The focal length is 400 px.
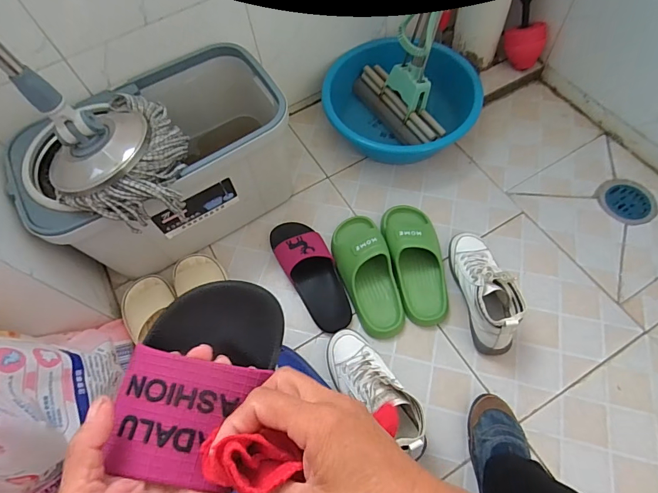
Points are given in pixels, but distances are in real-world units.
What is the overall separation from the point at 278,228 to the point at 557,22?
0.822m

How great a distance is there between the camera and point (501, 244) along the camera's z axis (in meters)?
0.819

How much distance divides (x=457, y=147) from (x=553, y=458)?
64.9 centimetres

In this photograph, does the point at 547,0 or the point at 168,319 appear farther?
the point at 547,0

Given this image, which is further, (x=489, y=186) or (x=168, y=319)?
(x=489, y=186)

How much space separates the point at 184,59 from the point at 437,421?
0.787 meters

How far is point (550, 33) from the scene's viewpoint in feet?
3.182

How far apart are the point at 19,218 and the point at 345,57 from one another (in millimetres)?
708

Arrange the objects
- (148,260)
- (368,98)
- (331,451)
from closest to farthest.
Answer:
(331,451) → (148,260) → (368,98)

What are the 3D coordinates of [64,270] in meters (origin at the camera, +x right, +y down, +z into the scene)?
(-0.442, 0.041, 0.665)

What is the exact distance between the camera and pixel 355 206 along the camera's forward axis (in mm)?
877

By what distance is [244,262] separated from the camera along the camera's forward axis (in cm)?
83.1

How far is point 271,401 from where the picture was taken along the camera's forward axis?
0.730 feet

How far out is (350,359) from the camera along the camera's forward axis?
67.3 cm

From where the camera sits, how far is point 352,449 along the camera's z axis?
0.201 meters

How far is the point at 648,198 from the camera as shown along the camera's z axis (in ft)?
2.844

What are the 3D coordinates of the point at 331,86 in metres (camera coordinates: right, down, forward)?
(0.005, -0.364, 0.905)

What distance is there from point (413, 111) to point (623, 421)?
69.5 cm

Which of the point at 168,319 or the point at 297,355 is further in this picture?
the point at 297,355

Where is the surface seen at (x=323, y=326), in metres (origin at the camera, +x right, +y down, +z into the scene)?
(-0.011, 0.152, 0.754)

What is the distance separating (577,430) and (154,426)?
680mm

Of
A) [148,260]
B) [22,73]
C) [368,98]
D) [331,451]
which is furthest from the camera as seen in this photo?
[368,98]

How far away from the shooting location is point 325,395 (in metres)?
0.234
